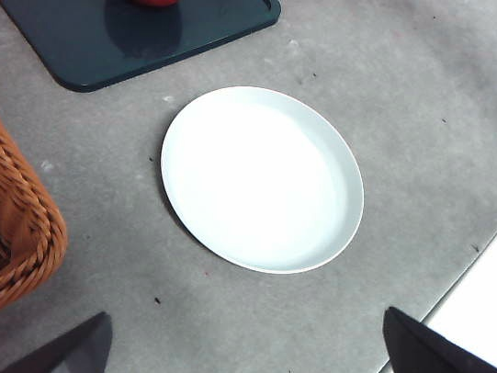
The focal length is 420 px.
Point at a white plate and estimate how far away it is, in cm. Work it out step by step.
Location: (261, 179)
Opposite edges: (169, 126), (354, 234)
Span in the image = √((354 − 169)² + (234 − 126)²) = 214 px
True span ≈ 18.8 cm
Depth = focal length × true span ÷ span in the image = 420 × 18.8 ÷ 214 = 36.9 cm
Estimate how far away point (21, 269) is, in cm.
23.5
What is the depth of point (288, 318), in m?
0.34
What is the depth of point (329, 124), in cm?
41.1
